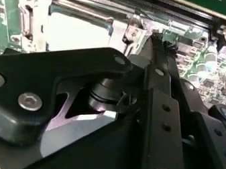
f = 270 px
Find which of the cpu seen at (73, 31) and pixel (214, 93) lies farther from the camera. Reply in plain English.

Given the cpu seen at (73, 31) and pixel (214, 93), the farther one from the lens is pixel (214, 93).

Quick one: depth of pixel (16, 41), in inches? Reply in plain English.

The estimated depth of pixel (16, 41) from the camera is 8.4 in.

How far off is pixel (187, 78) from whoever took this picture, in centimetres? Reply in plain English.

The depth of pixel (187, 78) is 20.3 cm.

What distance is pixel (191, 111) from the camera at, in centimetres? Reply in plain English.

Pixel (191, 111) has a depth from the camera of 10.3 cm.

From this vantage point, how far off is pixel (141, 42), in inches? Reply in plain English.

The range from the camera to pixel (141, 42) is 7.0 in.

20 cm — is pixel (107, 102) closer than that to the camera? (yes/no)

yes

